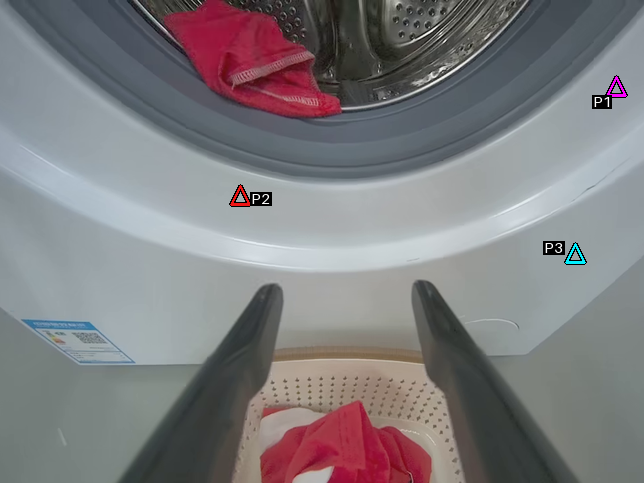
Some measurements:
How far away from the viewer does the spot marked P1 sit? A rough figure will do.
That's 8 inches.

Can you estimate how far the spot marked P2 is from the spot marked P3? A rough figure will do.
Just about 12 inches.

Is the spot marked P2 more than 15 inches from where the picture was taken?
No

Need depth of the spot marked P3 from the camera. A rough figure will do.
11 inches or so.

